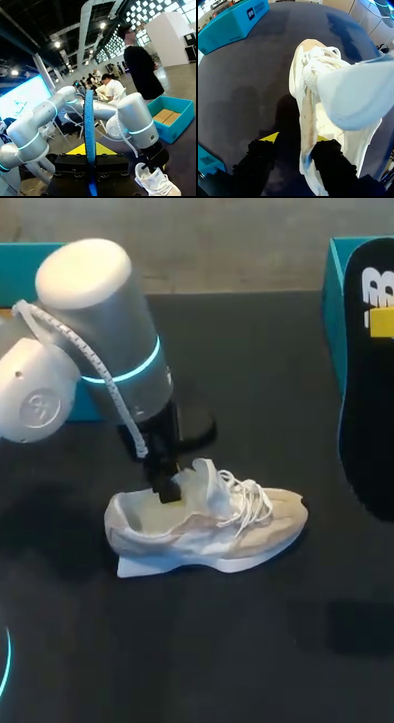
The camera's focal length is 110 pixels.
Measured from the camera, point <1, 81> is 4.6m away.
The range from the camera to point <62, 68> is 7.1m.
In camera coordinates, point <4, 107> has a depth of 1.4m.
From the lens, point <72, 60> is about 7.2m away.
